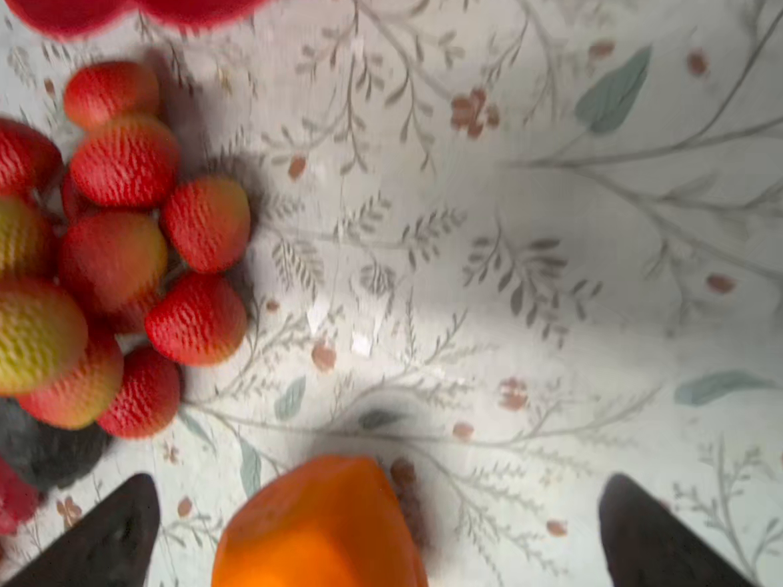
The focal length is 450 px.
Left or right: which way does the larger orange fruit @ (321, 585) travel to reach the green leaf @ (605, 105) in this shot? right
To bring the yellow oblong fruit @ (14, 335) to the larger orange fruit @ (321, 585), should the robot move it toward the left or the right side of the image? right
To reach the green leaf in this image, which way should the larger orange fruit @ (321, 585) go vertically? up
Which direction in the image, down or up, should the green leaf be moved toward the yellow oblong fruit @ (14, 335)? down
